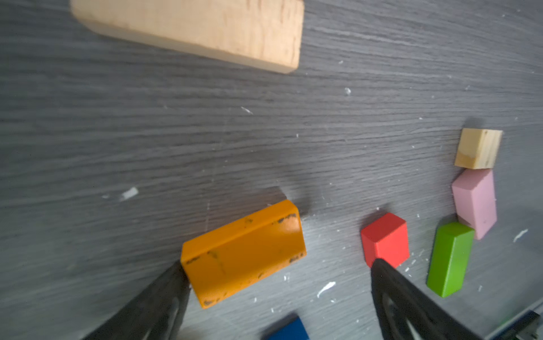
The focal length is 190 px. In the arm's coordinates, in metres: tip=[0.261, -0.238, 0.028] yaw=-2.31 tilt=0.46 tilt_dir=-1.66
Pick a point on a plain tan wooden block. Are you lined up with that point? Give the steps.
Plain tan wooden block: at (247, 32)
Spot straight below the gripper: (275, 273)
Offset right in the picture ≈ -0.011 m
Offset up in the picture ≈ 0.100 m
Picture right, in the arm's axes = (cos(yaw), sin(yaw)) = (cos(-2.31), sin(-2.31)) = (-0.674, -0.739)
Picture up, in the arm's axes = (-sin(yaw), cos(yaw)) = (0.739, -0.674)
Move = offset right × picture right + offset up × picture up = -0.011 × (-0.674, -0.739) + 0.100 × (0.739, -0.674) = (0.081, -0.059) m
Goal = tip + move = (0.261, -0.238) + (0.081, -0.059) = (0.342, -0.297) m
Distance to move = √(0.081² + (-0.059)²) = 0.100 m
Lined up (within 0.02 m)? 0.100 ≥ 0.02, so no
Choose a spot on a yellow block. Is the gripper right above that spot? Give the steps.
Yellow block: at (240, 253)
Spot straight below the gripper: (275, 273)
Offset right in the picture ≈ -0.016 m
Offset up in the picture ≈ 0.013 m
Picture right, in the arm's axes = (cos(yaw), sin(yaw)) = (cos(-2.31), sin(-2.31)) = (-0.674, -0.739)
Picture up, in the arm's axes = (-sin(yaw), cos(yaw)) = (0.739, -0.674)
Move = offset right × picture right + offset up × picture up = -0.016 × (-0.674, -0.739) + 0.013 × (0.739, -0.674) = (0.020, 0.003) m
Goal = tip + move = (0.261, -0.238) + (0.020, 0.003) = (0.281, -0.235) m
Distance to move = √(0.020² + 0.003²) = 0.02022 m
Lined up (within 0.02 m)? 0.02022 ≥ 0.02, so no
